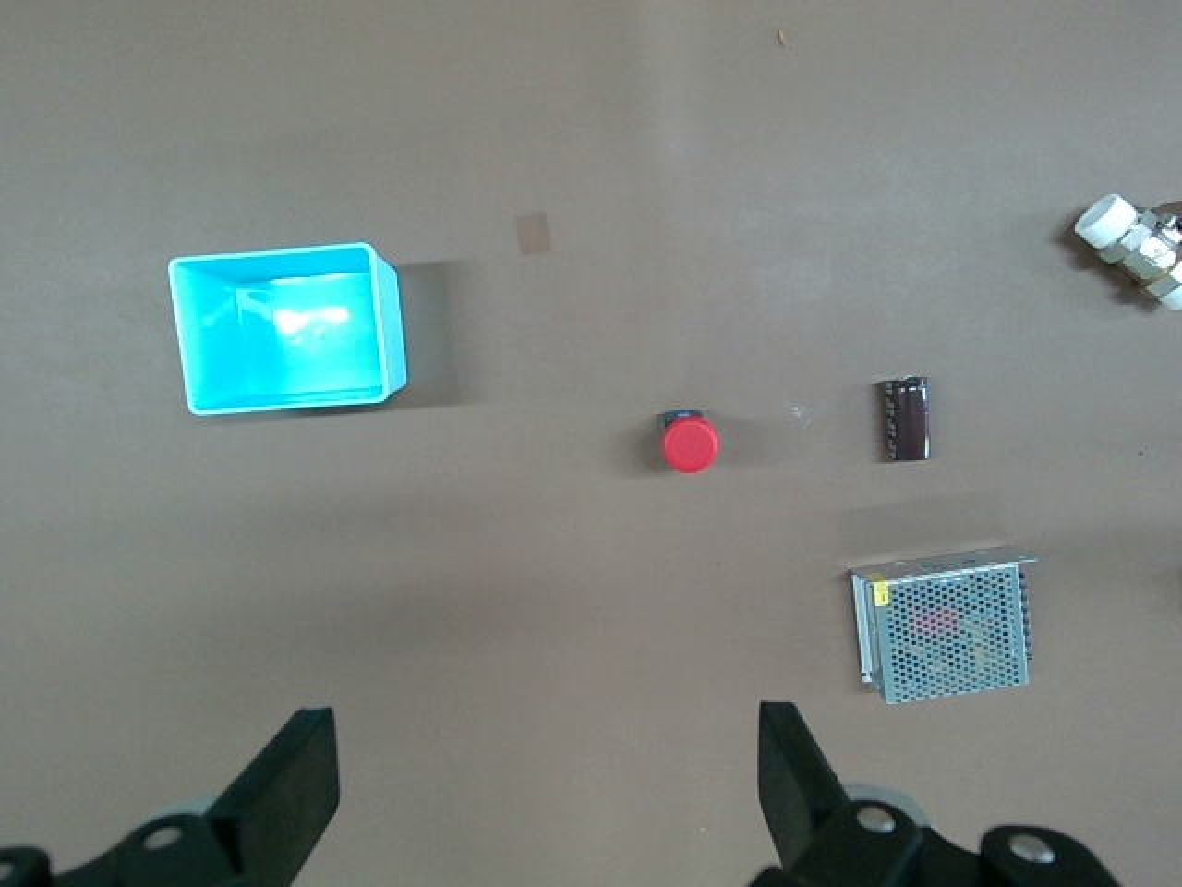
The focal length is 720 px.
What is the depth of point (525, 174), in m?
0.54
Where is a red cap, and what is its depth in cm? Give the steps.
Location: (691, 438)
Edges: (690, 416), (690, 472)
Size in the image = 472 − 416 = 56 px
Physical size ≈ 3.8 cm
Depth = focal length × physical size ÷ size in the image = 720 × 3.8 ÷ 56 = 48.9 cm
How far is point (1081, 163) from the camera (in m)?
0.53
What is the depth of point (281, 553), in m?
0.58
